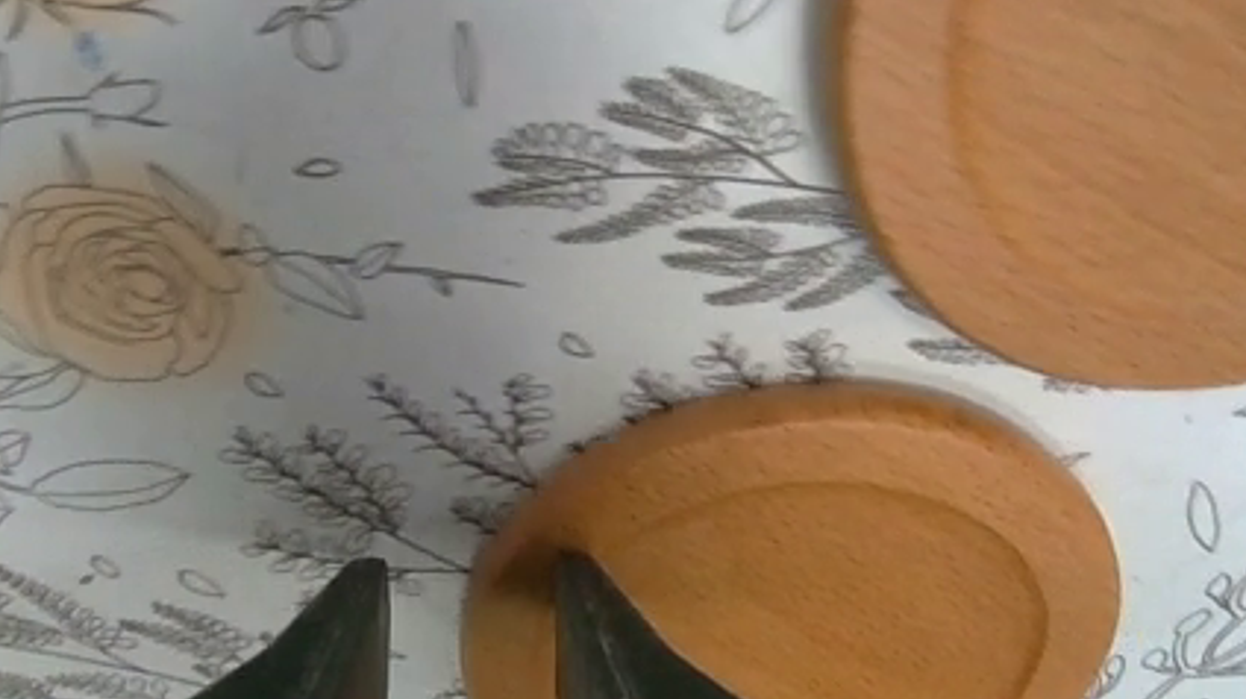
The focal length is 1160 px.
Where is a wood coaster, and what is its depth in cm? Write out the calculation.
Location: (874, 559)
Endpoints: (468, 590), (1117, 585)
Apparent span = √((1117 − 468)² + (590 − 585)²) = 649 px
Real span ≈ 8.7 cm
Distance from the camera = focal length × real span / apparent span = 1160 × 8.7 / 649 = 15.6 cm
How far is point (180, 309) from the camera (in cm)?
13.2
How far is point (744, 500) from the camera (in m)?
0.146
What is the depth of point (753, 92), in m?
0.116
